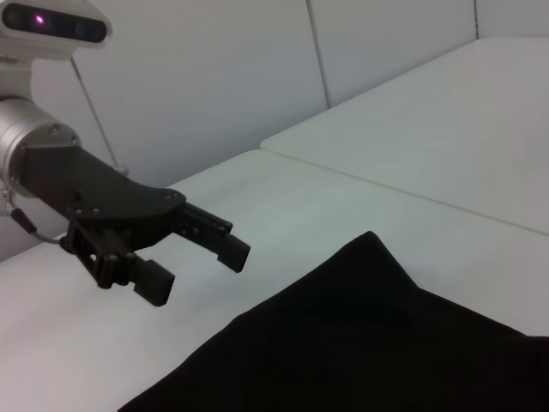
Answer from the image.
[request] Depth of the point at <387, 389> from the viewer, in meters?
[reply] It's about 0.347 meters away.
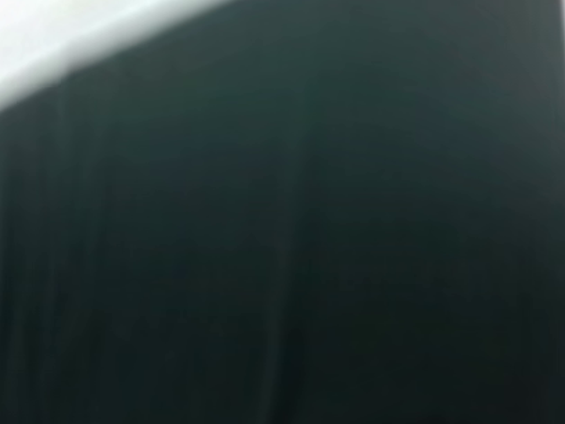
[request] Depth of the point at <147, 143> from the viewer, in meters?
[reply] It's about 0.412 meters away.
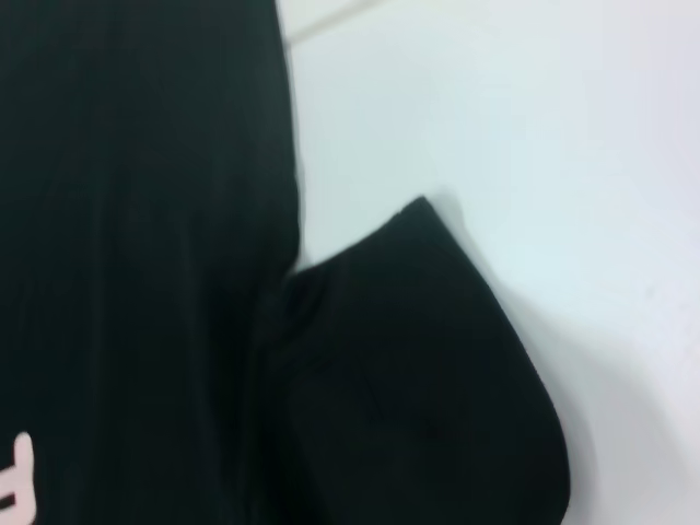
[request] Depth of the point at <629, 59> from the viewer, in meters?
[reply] It's about 0.261 meters away.
